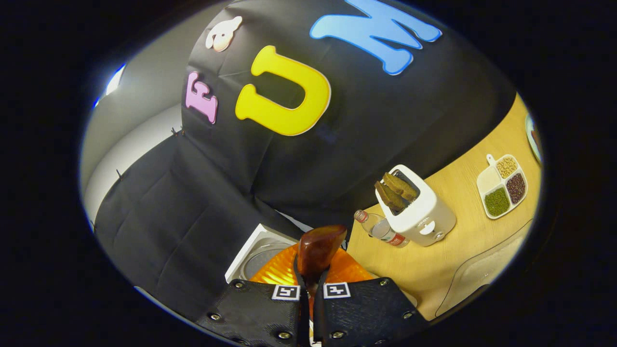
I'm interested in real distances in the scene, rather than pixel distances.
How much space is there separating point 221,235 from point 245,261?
0.753 m

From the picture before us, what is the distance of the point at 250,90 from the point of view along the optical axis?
461 mm

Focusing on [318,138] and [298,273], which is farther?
[318,138]

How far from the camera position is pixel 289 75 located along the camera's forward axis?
38.4 cm

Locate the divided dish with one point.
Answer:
[501,185]

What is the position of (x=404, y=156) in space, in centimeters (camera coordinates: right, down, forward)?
(30.1, -7.0, 42.9)

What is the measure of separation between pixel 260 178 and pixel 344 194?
41.0 centimetres

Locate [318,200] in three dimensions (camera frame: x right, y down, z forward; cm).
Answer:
(4.3, 12.5, 70.9)

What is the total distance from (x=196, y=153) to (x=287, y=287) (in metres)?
0.961

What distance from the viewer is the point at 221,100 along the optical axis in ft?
1.769

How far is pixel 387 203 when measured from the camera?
0.326 meters

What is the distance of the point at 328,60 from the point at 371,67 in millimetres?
120

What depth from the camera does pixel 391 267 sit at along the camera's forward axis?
1.145ft

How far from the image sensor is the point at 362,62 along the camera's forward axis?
0.931ft

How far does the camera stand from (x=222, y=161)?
739 mm

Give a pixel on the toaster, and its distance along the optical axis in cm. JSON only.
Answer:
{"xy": [418, 212], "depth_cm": 25.0}

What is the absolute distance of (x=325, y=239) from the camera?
80mm

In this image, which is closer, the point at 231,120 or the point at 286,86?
the point at 286,86
